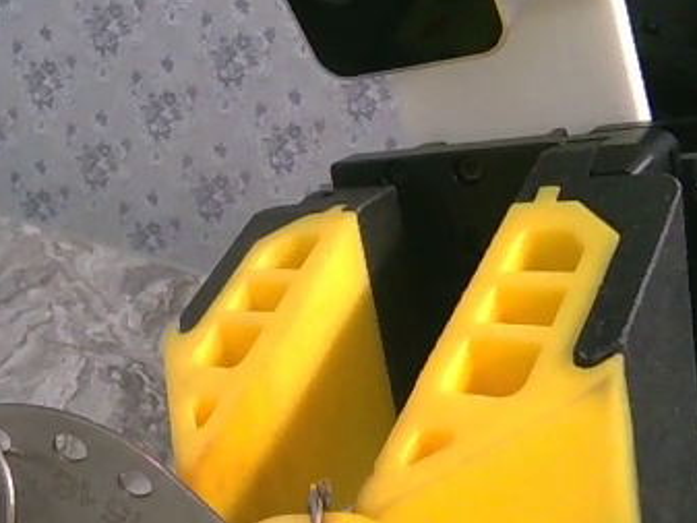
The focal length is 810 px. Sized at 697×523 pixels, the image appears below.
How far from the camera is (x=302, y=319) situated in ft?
0.441

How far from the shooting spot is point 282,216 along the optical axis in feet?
0.523

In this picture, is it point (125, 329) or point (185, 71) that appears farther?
point (185, 71)

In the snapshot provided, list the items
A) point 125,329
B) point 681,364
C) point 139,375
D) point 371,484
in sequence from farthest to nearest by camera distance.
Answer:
point 125,329 > point 139,375 > point 681,364 > point 371,484

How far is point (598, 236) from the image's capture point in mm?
120

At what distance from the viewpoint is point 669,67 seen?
193 millimetres

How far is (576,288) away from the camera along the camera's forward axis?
0.113 m

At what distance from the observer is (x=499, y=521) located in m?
0.101

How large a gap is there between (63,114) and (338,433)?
671 mm

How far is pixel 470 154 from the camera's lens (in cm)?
15.8

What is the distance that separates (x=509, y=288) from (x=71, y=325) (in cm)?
52.0

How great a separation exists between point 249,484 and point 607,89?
0.096 meters

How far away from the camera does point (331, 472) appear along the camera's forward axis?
0.140 metres

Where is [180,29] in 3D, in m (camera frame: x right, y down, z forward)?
(-0.142, -0.196, 0.679)

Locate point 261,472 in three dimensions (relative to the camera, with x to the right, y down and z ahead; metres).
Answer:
(-0.013, 0.032, 0.124)

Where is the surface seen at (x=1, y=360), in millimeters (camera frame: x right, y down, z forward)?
(-236, 67, 536)

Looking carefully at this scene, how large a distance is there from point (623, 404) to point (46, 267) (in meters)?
0.607

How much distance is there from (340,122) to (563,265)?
1.891ft

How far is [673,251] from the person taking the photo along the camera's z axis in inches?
4.69

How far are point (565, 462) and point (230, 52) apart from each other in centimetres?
62.6

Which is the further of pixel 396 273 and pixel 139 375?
pixel 139 375

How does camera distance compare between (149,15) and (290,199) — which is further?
(290,199)

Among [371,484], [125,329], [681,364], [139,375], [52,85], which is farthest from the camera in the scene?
[52,85]
